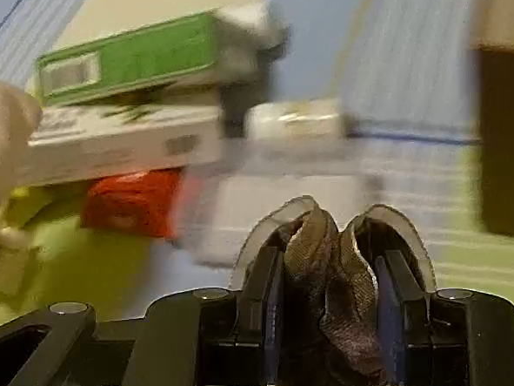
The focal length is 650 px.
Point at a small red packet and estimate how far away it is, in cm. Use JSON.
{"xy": [135, 205], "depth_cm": 32.1}
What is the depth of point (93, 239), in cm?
33.3
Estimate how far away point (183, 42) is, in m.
0.323
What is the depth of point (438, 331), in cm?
9.3
